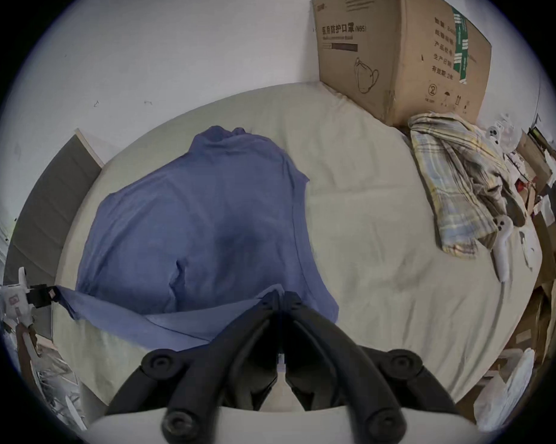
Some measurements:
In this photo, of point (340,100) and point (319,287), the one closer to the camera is point (319,287).
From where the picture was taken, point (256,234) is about 23.1 cm away.
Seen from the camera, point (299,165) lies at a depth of 29.7 cm.
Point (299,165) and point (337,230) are 14.4 cm apart.
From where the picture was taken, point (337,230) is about 21.9 cm away.
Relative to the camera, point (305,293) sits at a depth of 18.0 cm.
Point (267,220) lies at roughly 24.2 cm from the camera.
